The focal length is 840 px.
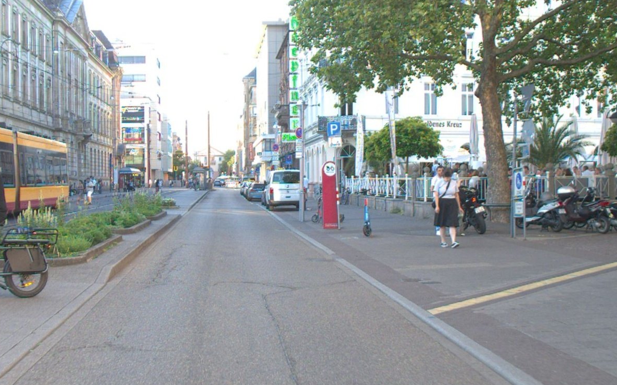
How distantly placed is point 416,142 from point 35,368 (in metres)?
32.2

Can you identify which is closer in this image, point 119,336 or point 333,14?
point 119,336

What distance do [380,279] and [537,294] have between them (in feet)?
9.45

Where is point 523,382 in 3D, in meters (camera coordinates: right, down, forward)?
(1.68, 1.42, 6.78)

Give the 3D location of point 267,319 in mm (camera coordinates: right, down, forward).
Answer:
(-469, 1373, 9556)

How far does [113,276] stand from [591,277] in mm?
7313

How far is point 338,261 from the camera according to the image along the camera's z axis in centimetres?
1705

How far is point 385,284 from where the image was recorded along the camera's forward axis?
520 inches

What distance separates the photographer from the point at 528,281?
42.6 feet

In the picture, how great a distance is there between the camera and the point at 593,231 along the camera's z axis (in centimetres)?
2412

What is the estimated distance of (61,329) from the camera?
8.81m

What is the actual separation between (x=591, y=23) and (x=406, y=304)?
74.1 ft

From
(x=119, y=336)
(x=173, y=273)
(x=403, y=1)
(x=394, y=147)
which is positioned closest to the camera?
(x=119, y=336)

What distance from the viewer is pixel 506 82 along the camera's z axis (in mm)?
31620

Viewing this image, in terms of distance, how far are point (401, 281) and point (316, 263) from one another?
3.00 metres

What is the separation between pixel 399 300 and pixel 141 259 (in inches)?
282

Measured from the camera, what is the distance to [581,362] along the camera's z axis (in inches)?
288

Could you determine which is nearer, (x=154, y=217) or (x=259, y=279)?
(x=259, y=279)

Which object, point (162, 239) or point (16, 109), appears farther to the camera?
point (16, 109)

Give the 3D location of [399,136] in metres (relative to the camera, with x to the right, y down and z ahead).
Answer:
(4.09, -2.39, 38.19)

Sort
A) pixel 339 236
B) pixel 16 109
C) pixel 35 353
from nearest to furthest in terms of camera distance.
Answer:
pixel 35 353 → pixel 339 236 → pixel 16 109

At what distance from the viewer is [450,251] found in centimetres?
1836

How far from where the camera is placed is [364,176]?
1801 inches
